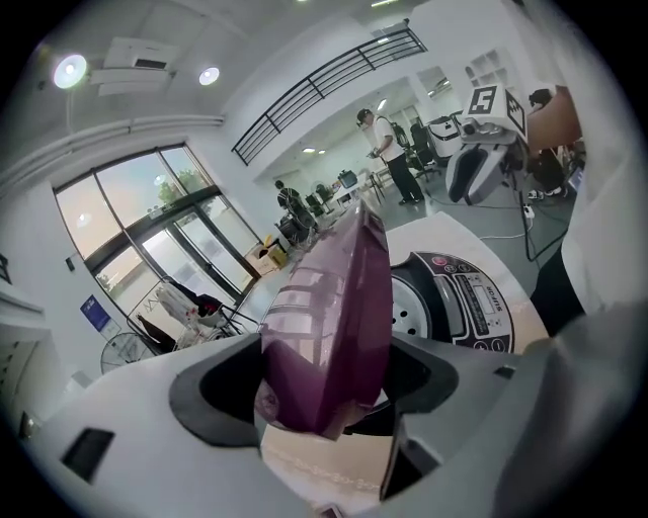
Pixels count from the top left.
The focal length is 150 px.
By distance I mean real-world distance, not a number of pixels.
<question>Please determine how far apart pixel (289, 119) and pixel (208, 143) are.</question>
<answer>8.3 ft.</answer>
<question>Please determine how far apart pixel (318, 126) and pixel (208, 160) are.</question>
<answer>10.5 ft.</answer>
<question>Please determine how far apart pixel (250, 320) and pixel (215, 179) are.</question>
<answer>12.8 ft.</answer>
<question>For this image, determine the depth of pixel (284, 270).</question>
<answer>11.1 ft.</answer>
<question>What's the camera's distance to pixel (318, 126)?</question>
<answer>11.3 ft.</answer>
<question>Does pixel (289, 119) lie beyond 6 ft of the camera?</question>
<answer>Yes.</answer>
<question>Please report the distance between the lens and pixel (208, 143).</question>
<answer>10.8 ft.</answer>
